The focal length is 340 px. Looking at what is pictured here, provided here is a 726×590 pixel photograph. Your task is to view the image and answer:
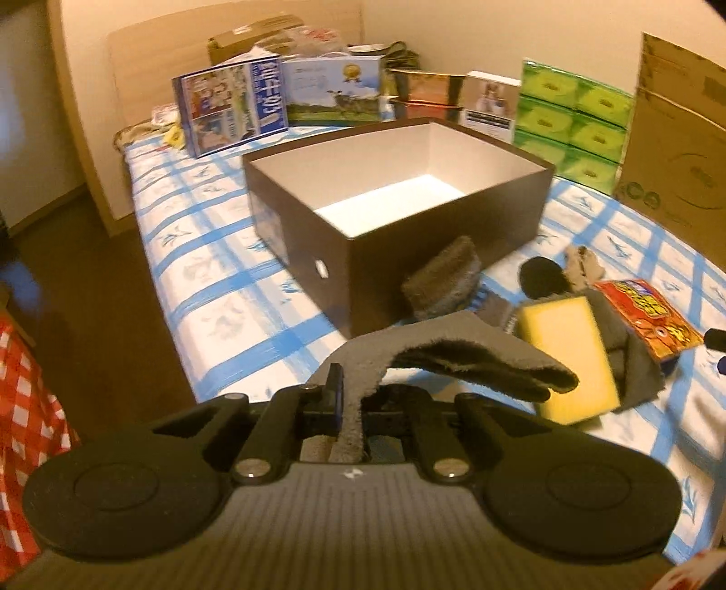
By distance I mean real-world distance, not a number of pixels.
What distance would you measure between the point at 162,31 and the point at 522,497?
1702 millimetres

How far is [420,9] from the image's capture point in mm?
1196

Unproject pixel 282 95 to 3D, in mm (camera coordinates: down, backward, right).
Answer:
(-527, -808, -192)

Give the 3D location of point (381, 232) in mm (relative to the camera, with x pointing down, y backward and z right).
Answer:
(-42, -251, 22)

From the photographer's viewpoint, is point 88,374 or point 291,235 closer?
point 291,235

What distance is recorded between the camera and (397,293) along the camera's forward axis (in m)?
0.308

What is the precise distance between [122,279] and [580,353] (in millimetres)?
1546

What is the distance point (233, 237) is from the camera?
1.502ft

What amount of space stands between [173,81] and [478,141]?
71.2cm

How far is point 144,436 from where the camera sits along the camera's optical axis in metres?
0.061

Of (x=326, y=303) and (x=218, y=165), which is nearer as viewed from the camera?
(x=326, y=303)

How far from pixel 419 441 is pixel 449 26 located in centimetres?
168.2

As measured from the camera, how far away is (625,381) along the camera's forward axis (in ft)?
0.762

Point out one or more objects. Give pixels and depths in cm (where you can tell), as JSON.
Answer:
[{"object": "open brown box", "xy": [313, 218], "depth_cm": 27.3}, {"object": "folded grey cloth", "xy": [440, 279], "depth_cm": 29.4}, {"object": "grey plush", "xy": [585, 266], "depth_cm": 36.9}, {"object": "large cardboard box", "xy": [681, 145]}, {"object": "yellow sponge", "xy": [571, 358], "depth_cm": 23.5}, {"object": "grey fuzzy cloth", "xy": [453, 358], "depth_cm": 13.3}]

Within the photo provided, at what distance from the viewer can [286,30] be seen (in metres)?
1.088

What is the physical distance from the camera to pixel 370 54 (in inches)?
51.66

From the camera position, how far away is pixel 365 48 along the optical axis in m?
1.326

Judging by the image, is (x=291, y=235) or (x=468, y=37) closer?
(x=291, y=235)
